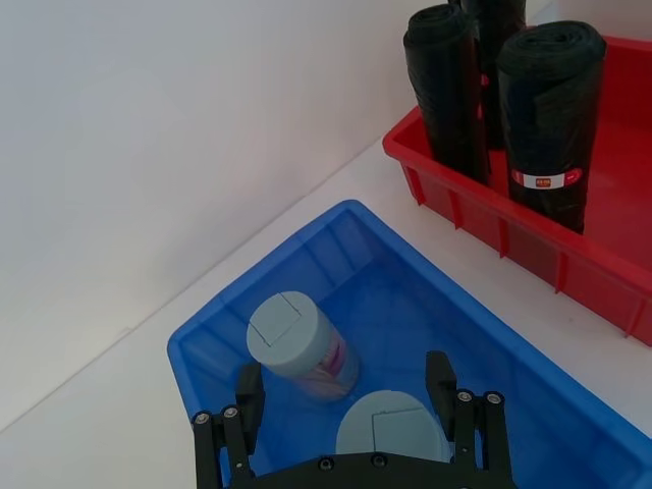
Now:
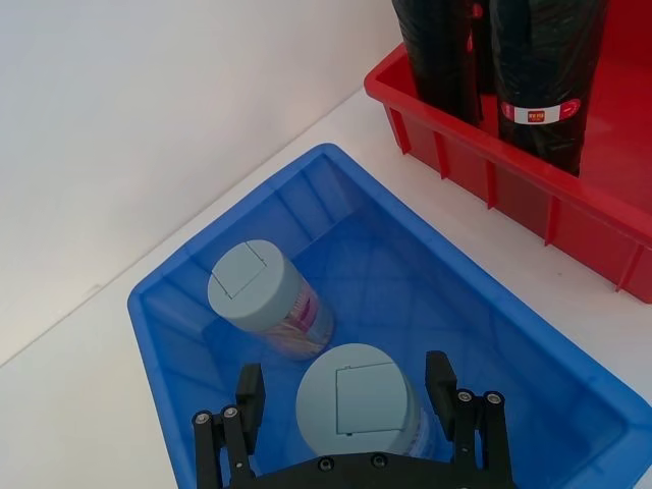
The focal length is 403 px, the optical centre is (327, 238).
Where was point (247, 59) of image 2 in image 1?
[273, 120]
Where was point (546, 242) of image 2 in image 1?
[556, 290]
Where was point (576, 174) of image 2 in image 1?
[581, 231]
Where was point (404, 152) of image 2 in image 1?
[420, 203]
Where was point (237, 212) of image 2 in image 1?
[269, 263]
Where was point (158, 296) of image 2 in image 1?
[195, 343]
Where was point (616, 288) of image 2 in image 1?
[625, 335]
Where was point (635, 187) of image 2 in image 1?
[636, 239]
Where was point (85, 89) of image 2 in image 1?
[130, 151]
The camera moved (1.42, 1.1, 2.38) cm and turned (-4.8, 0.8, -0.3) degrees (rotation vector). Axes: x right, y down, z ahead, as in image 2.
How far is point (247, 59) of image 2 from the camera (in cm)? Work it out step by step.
Match in image 1: (273, 120)
Lens distortion: small
Without the rotation = (273, 120) rotated by (4.8, -0.8, 0.3) degrees = (266, 82)
Disparity in y = 82 - 59 = 23 px
Pixels from centre = 82 - 238 = -156 px
Depth = (focal length * move down - pixels from centre * move ahead) / disparity = (403 * 1.1 - (-156) * 2.38) / 23 = (443.3 - (-371.28)) / 23 = 814.58 / 23 = 35.4 cm
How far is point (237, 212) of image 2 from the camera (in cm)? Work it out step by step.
Match in image 1: (269, 263)
Lens distortion: small
Without the rotation = (269, 263) rotated by (4.8, -0.8, 0.3) degrees = (263, 229)
Disparity in x = 263 - 237 = 26 px
Pixels from centre = 263 - 327 = -64 px
Depth = (focal length * move right - pixels from centre * move ahead) / disparity = (403 * 1.42 - (-64) * 2.38) / 26 = (572.26 - (-152.32)) / 26 = 724.58 / 26 = 27.9 cm
